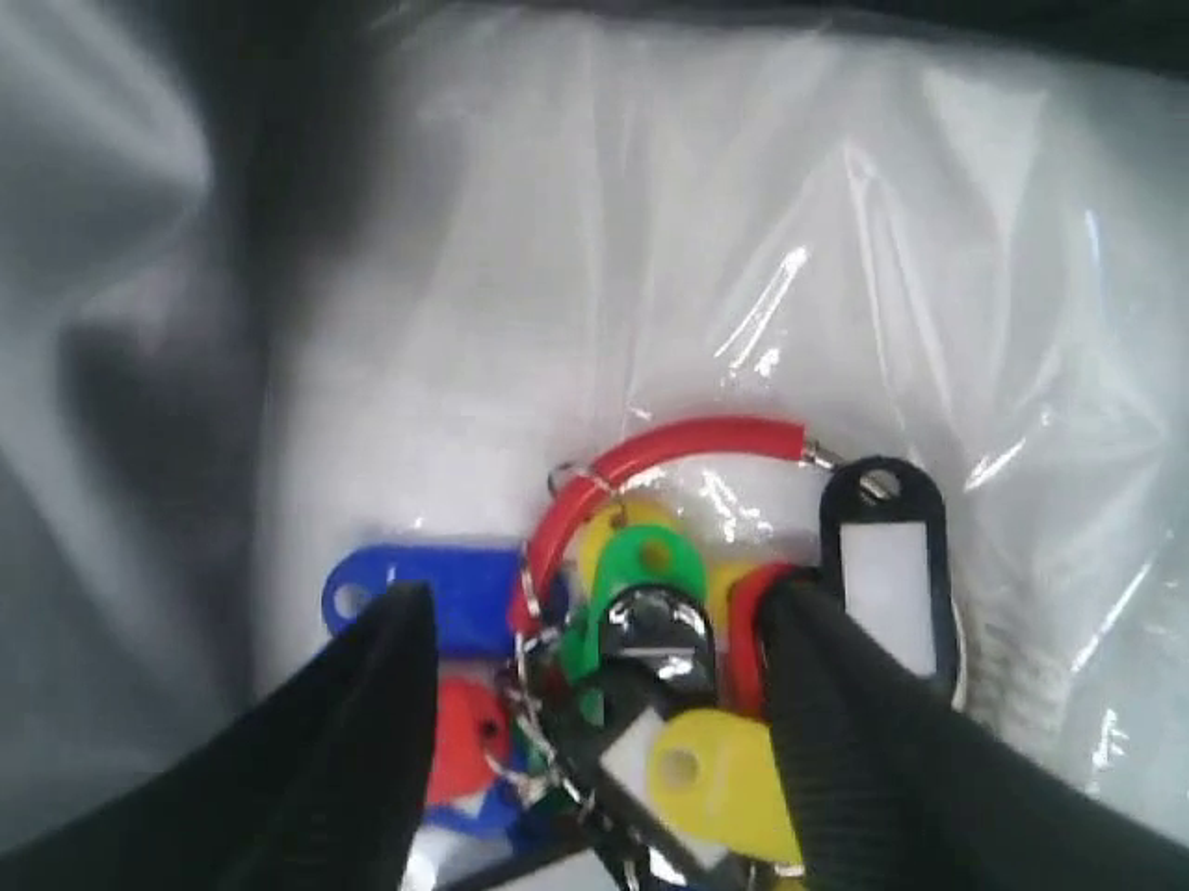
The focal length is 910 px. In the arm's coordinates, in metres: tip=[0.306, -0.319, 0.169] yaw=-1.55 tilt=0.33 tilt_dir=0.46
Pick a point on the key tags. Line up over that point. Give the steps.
Key tags: at (651, 596)
Going straight down, the gripper lands at: (637, 563)
Gap right in the image ≈ 0.003 m
Gap up in the image ≈ -0.005 m
Image right, in the arm's axes = (cos(yaw), sin(yaw)) = (cos(-1.55), sin(-1.55)) = (0.021, -1.000)
Image up, in the arm's axes = (-sin(yaw), cos(yaw)) = (1.000, 0.021)
Move = gap right * image right + gap up * image up = 0.003 * (0.021, -1.000) + (-0.005) * (1.000, 0.021) = (-0.005, -0.003) m
New position = tip + move = (0.306, -0.319) + (-0.005, -0.003) = (0.301, -0.322) m
Distance to move = sqrt((-0.005)^2 + (-0.003)^2) = 0.006 m
Lined up to begin with (within 0.02 m)? 0.006 < 0.02, so yes
